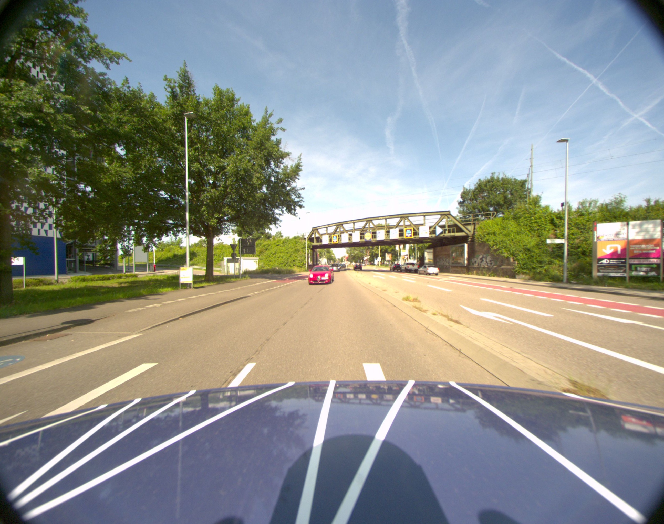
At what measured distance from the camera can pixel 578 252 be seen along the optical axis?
19.0 metres

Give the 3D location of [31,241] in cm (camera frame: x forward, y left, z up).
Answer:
(1125, 1457, 111)

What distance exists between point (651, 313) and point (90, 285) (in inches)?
1178

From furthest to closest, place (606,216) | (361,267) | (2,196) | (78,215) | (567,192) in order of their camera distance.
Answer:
(361,267), (606,216), (567,192), (78,215), (2,196)

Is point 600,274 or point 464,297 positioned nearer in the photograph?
point 464,297

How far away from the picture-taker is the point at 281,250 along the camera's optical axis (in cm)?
4354

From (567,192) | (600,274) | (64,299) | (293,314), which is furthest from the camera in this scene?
(567,192)

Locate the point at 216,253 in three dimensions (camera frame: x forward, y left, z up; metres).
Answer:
(56.30, 28.11, 2.78)

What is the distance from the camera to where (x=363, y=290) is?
13.2 meters

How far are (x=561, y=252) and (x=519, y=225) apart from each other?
5.97 metres

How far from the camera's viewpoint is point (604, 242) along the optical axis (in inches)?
595

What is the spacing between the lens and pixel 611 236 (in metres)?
14.9

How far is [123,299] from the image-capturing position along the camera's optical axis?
10.1 m

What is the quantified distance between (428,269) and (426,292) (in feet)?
62.3

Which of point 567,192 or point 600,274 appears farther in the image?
point 567,192

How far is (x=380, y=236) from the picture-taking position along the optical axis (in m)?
36.4

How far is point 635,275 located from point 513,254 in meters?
8.13

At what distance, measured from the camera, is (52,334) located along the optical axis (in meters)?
5.62

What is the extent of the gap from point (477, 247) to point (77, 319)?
32.2m

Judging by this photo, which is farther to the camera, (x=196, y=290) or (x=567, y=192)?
(x=567, y=192)

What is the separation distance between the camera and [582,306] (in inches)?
348

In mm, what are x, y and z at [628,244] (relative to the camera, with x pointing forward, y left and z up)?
(14510, -18391, 1219)

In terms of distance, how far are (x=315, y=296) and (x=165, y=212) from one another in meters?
12.1
